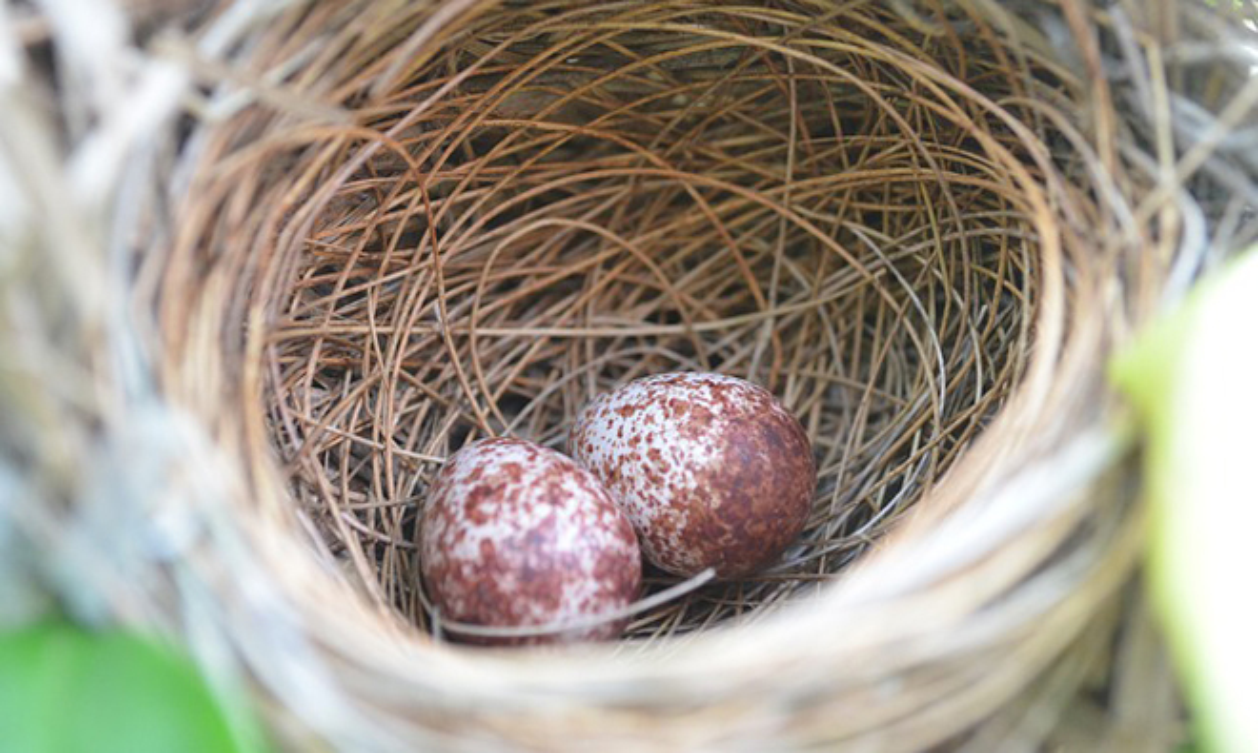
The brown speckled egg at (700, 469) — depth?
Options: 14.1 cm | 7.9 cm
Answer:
14.1 cm
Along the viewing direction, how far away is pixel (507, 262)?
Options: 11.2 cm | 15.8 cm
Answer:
15.8 cm
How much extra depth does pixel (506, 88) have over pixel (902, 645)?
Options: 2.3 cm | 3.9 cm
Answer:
3.9 cm
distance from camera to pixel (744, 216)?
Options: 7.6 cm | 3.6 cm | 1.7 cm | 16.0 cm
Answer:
16.0 cm
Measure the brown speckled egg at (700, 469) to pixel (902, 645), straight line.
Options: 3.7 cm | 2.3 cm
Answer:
3.7 cm
